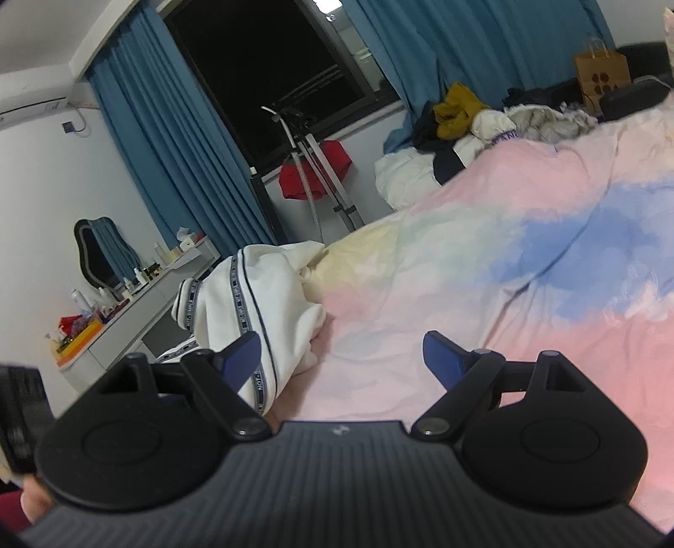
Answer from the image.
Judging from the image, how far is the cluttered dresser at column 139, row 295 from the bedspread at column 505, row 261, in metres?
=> The direct distance between the cluttered dresser at column 139, row 295 and the bedspread at column 505, row 261 works out to 1.644 m.
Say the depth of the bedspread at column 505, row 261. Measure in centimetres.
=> The camera is separated from the bedspread at column 505, row 261 by 34.0 cm.
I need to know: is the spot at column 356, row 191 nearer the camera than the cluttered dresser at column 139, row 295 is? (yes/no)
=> no
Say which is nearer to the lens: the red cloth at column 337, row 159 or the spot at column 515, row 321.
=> Of the red cloth at column 337, row 159 and the spot at column 515, row 321, the one in front from the camera's view is the spot at column 515, row 321.
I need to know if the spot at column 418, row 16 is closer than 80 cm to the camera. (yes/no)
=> no
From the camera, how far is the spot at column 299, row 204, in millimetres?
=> The spot at column 299, row 204 sits 1804 mm from the camera.
